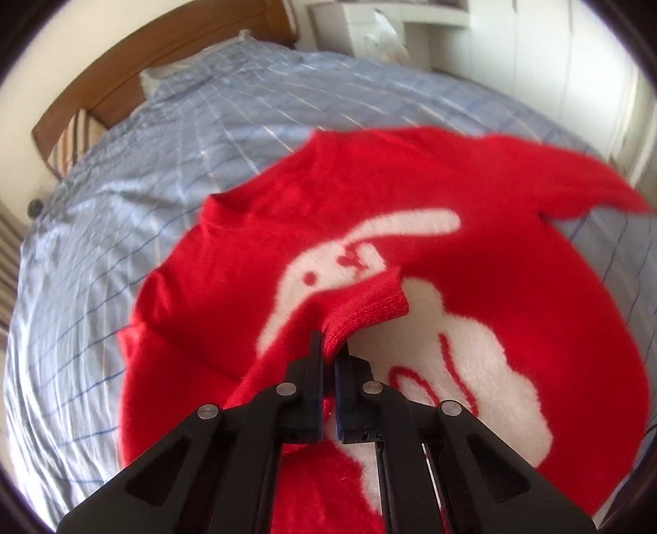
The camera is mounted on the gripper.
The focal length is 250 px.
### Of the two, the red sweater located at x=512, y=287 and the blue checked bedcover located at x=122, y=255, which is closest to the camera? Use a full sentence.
For the red sweater located at x=512, y=287 versus the blue checked bedcover located at x=122, y=255, closer to the camera is the red sweater.

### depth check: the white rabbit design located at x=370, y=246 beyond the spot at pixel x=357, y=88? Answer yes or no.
no

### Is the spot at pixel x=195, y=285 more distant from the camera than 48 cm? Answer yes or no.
no

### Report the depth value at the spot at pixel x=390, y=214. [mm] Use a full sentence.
The spot at pixel x=390, y=214 lies at roughly 194 mm from the camera.

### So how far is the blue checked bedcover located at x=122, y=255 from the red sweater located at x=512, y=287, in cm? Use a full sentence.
The blue checked bedcover located at x=122, y=255 and the red sweater located at x=512, y=287 are 42.3 cm apart.

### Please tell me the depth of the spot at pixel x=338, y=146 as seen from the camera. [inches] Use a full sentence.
From the lens, the spot at pixel x=338, y=146 is about 9.5 in away.

